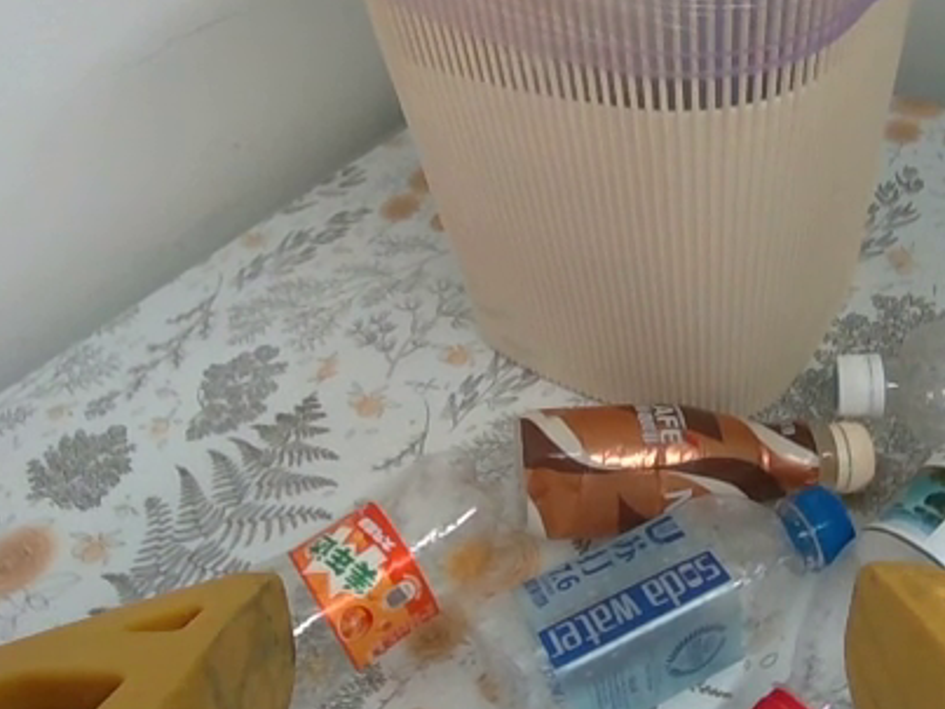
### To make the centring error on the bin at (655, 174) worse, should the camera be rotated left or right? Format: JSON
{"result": "left"}

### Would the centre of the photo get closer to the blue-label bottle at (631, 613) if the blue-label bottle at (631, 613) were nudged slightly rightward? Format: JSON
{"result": "no"}

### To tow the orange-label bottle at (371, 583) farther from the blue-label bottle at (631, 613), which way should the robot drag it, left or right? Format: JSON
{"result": "left"}

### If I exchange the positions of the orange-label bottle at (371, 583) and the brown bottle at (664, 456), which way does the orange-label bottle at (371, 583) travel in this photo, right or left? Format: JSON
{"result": "right"}

